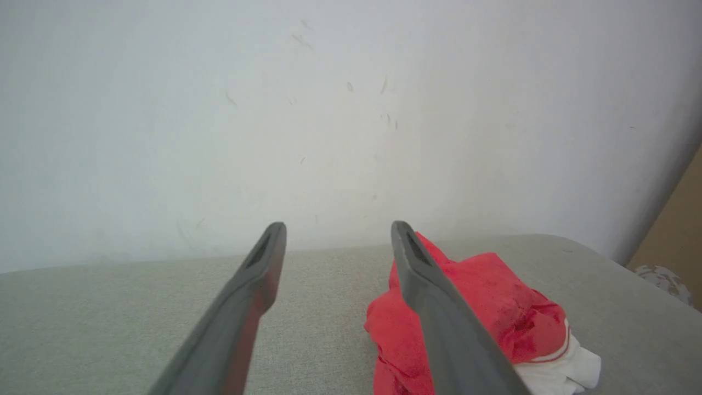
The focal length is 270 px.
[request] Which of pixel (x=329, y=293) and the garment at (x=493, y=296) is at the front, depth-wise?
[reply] Looks like the garment at (x=493, y=296).
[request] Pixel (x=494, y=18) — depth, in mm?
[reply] Looks like 488mm.
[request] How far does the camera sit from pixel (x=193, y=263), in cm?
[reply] Its depth is about 40.0cm.
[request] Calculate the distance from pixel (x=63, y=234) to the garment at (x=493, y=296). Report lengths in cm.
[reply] I'd say 68.7cm.
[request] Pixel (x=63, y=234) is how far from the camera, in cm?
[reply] I'd estimate 47.1cm.
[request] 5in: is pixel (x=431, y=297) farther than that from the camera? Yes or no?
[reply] no
